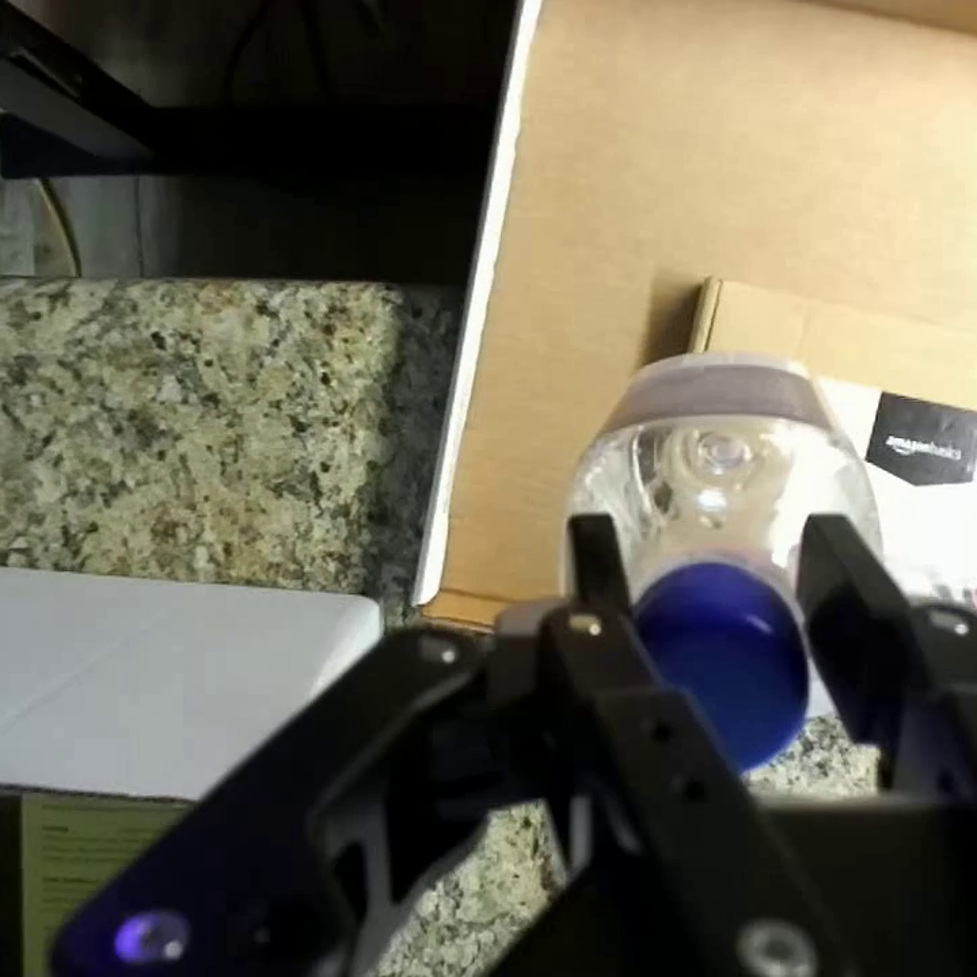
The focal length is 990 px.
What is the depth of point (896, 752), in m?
0.129
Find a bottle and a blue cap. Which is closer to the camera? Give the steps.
Bottle: pixel (721, 459), depth ~ 18.6 cm
Blue cap: pixel (714, 622), depth ~ 15.2 cm
Comparison: 15.2 < 18.6
Closer: blue cap
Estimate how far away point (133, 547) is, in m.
0.492
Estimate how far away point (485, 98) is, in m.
1.277
